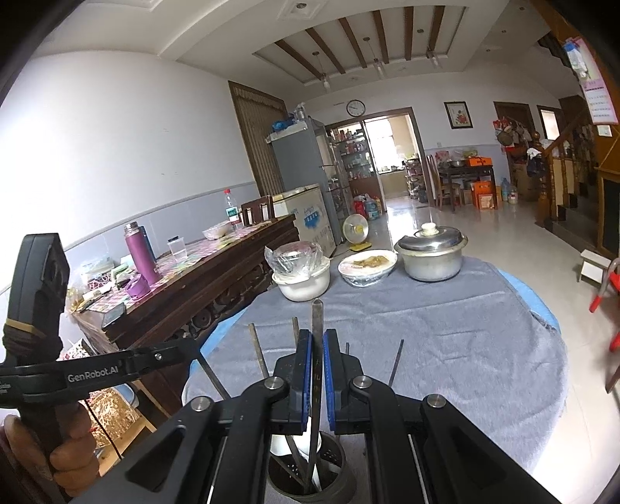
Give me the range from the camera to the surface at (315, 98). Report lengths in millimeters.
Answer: Somewhere near 3861 millimeters.
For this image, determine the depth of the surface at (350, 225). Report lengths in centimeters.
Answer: It's roughly 274.7 centimeters from the lens.
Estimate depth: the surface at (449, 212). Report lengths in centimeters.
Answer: 345.6 centimeters, roughly.
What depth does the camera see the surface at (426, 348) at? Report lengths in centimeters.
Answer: I'd estimate 39.3 centimeters.
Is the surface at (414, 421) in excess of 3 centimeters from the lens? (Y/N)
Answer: Y.
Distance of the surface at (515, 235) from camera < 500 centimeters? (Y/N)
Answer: Y.
